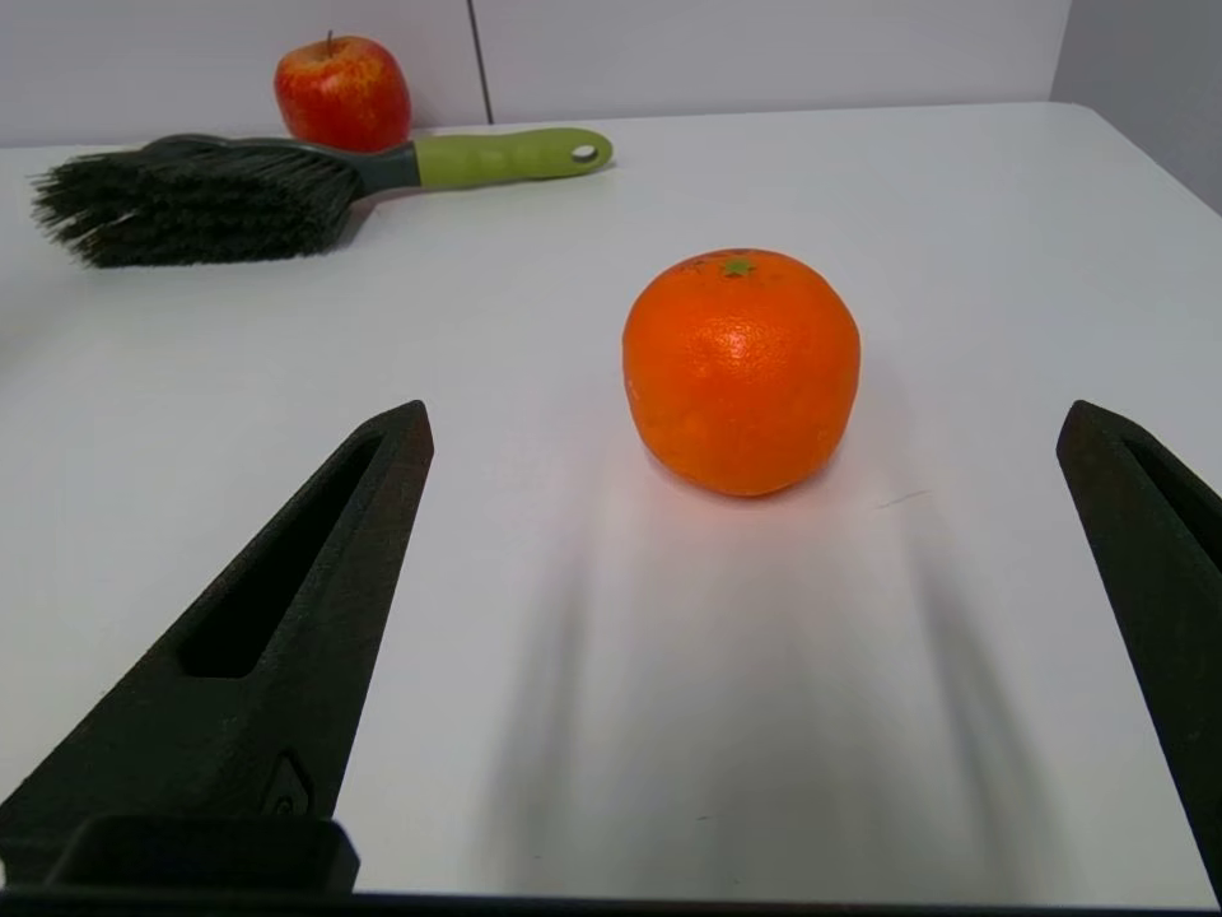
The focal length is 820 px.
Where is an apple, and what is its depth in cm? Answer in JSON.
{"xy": [339, 80], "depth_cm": 47.2}
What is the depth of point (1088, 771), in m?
0.17
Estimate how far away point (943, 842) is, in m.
0.16
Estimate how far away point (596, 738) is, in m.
0.18
